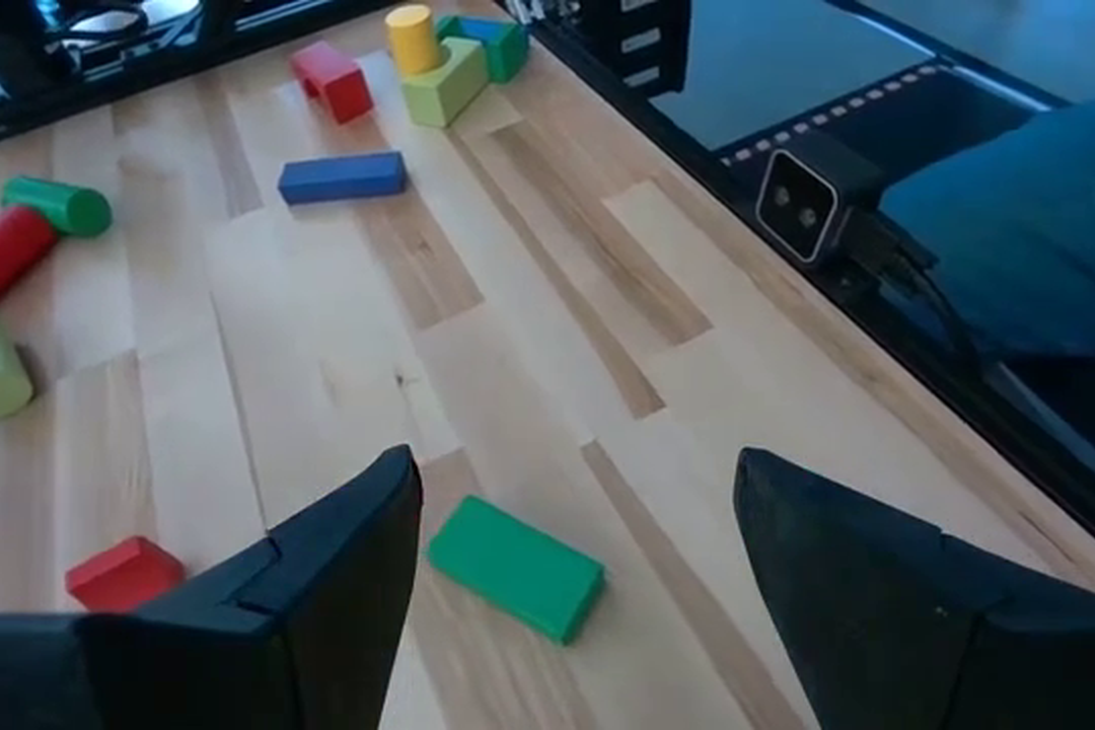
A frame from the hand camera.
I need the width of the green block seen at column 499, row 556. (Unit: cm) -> About 3.0 cm.
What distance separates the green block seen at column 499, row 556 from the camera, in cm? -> About 24.0 cm.
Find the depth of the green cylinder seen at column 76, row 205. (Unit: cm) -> About 39.6 cm.
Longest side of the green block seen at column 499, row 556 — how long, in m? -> About 0.062 m.
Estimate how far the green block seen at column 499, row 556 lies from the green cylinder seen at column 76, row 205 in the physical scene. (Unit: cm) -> About 34.9 cm.
